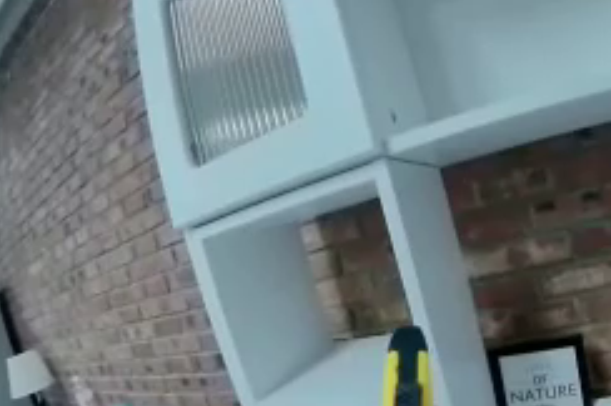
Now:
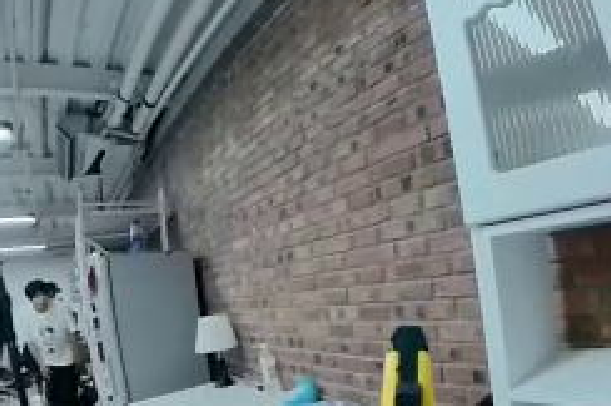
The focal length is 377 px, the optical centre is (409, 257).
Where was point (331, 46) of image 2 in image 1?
[98, 35]
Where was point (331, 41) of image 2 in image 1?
[98, 30]
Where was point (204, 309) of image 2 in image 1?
[16, 347]
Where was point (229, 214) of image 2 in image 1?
[20, 235]
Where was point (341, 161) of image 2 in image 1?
[113, 163]
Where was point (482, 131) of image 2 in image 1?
[177, 123]
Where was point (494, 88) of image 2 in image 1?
[192, 72]
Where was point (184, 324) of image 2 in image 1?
out of view
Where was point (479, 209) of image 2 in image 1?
[185, 210]
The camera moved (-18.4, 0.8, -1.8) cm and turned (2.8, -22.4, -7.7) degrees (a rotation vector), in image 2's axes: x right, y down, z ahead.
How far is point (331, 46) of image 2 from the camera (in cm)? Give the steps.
Match in image 1: (98, 35)
Lens distortion: too large to triangulate
Depth ≈ 119.3 cm
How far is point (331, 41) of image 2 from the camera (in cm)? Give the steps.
Match in image 1: (98, 30)
Lens distortion: too large to triangulate
Depth ≈ 119.1 cm
